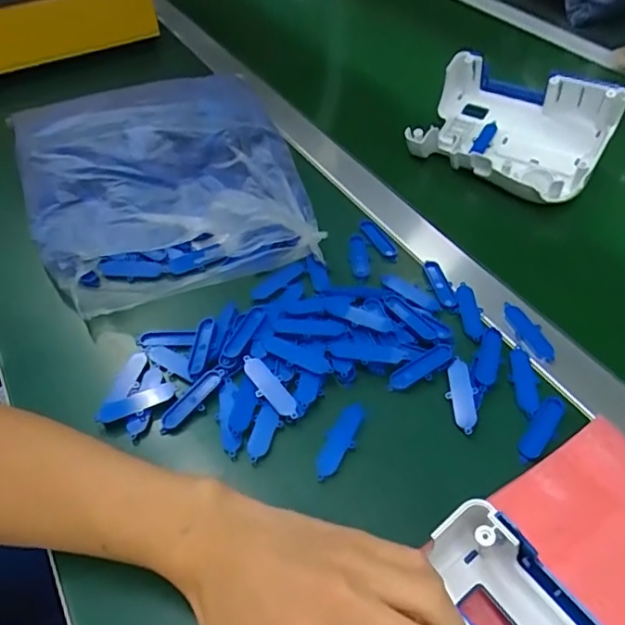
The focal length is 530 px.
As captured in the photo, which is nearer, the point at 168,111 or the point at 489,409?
the point at 489,409

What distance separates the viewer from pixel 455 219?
23.55 inches

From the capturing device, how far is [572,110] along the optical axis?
56.4 cm

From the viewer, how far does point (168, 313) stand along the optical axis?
1.534ft

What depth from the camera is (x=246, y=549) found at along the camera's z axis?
10.34 inches

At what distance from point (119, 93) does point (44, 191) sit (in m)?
0.164

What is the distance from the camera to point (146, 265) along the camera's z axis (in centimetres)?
47.6

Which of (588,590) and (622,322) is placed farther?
(622,322)

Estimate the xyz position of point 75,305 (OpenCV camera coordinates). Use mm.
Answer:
(-197, -6, 442)

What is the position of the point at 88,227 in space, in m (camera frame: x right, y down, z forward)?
(-0.204, -0.077, 0.485)

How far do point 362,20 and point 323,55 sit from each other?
0.108m

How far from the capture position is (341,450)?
35.6 cm

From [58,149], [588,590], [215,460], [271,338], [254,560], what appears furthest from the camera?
[58,149]

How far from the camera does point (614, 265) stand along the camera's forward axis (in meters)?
0.557

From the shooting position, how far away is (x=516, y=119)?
0.591 meters

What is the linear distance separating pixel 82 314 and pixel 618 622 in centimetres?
42.1

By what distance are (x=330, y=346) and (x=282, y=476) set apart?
10.3 centimetres

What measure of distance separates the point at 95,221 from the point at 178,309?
0.386ft

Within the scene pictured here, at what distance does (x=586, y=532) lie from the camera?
0.312 metres

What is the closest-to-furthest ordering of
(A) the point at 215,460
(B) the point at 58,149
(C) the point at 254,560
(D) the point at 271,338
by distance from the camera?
(C) the point at 254,560, (A) the point at 215,460, (D) the point at 271,338, (B) the point at 58,149

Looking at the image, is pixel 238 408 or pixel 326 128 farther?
pixel 326 128

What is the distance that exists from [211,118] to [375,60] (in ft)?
2.511

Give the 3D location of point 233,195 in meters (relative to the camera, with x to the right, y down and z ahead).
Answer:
(-0.070, -0.104, 0.472)
